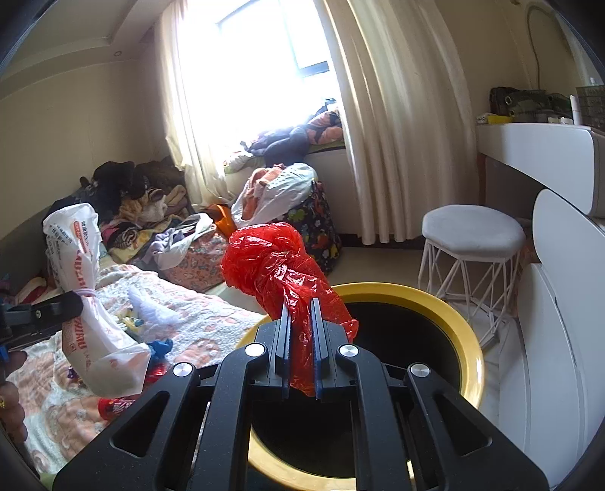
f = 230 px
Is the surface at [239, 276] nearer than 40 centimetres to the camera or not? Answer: Yes
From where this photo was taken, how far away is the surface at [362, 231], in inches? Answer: About 49.2 inches
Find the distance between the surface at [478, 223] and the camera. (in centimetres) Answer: About 54.8 centimetres
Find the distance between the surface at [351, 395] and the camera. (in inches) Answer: About 2.6 inches
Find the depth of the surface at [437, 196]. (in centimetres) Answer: About 101.7 centimetres
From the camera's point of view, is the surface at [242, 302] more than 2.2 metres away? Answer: No
